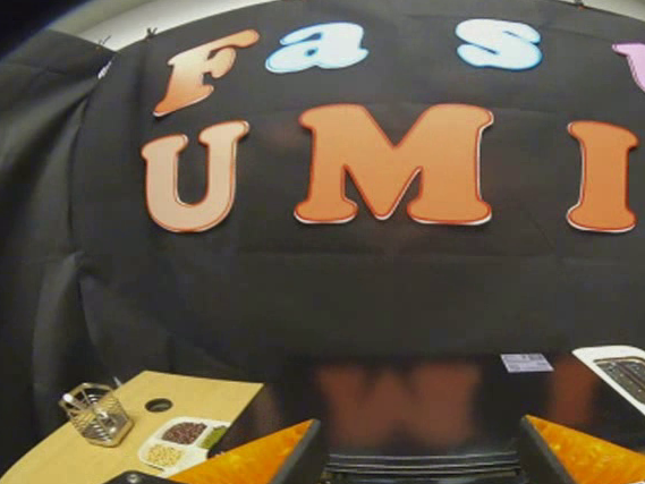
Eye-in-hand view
Question: Compute the depth of pixel [586, 469] in camera coordinates. In cm, please. Number only.
Answer: 7.0

Question: distance from camera to pixel [179, 104] (cm)? Number only.
Answer: 84.0

Question: Give me the difference in range between pixel [166, 169] and pixel [560, 332], the first being farther. In cm, please. Number only.
Answer: 21.9

Question: As seen in the photo, which lies farther from the camera: pixel [296, 101] or pixel [132, 422]?
Answer: pixel [296, 101]

Question: How far into the scene is pixel [638, 138], counting from the camera (cm)? Number only.
Answer: 55.8

